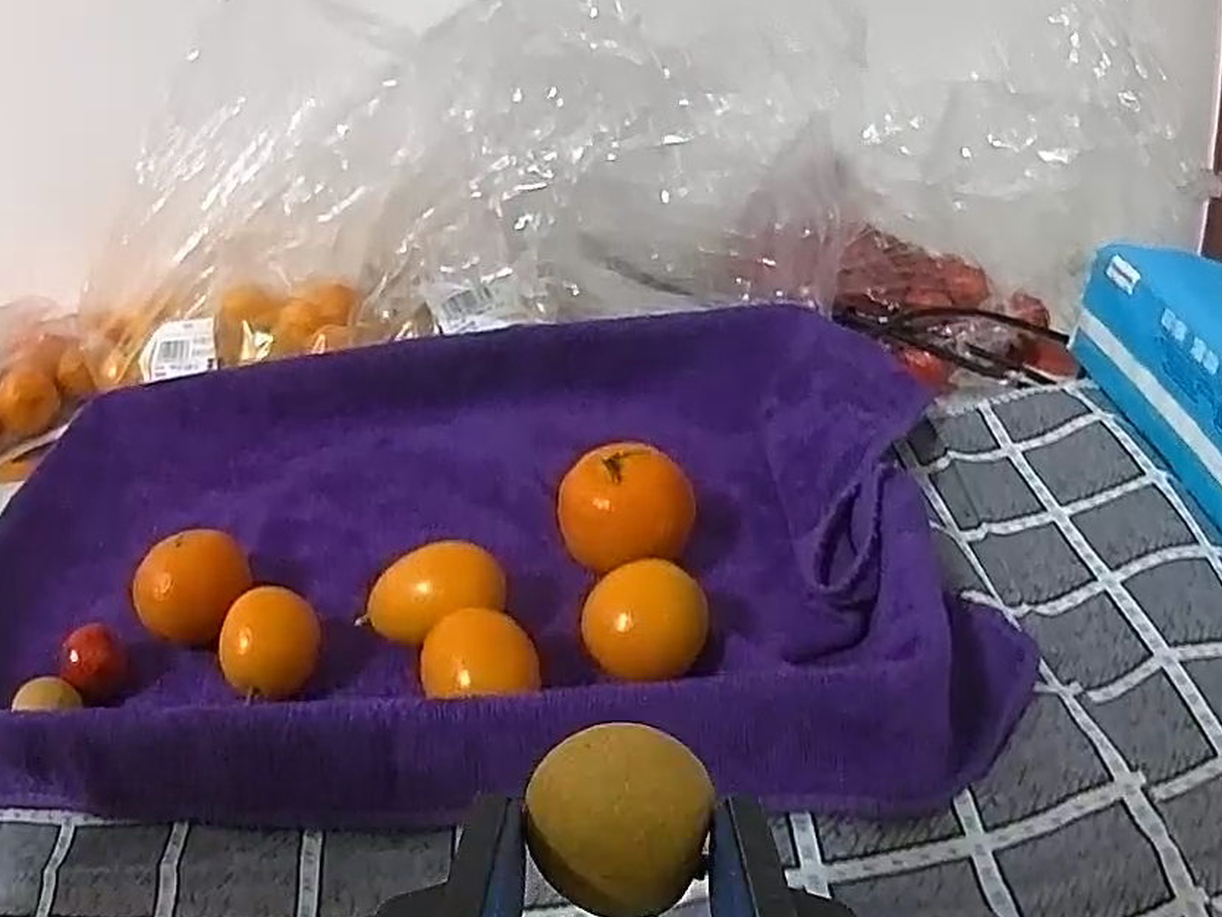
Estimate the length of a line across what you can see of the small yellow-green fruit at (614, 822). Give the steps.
Physical size ≈ 2.6 cm
Endpoints: (588, 910), (643, 726)
Size in pixels = √((643 - 588)² + (910 - 726)²) = 192 px
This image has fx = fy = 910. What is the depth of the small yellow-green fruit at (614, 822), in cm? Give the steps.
Distance from the camera = focal length · physical size / size in pixels = 910 · 2.6 / 192 = 12.3 cm
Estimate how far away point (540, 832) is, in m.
0.115
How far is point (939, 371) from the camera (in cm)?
35.9
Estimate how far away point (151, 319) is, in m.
0.423
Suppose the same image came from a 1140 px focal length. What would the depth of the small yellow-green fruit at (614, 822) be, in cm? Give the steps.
Distance from the camera = focal length · physical size / size in pixels = 1140 · 2.6 / 192 = 15.4 cm
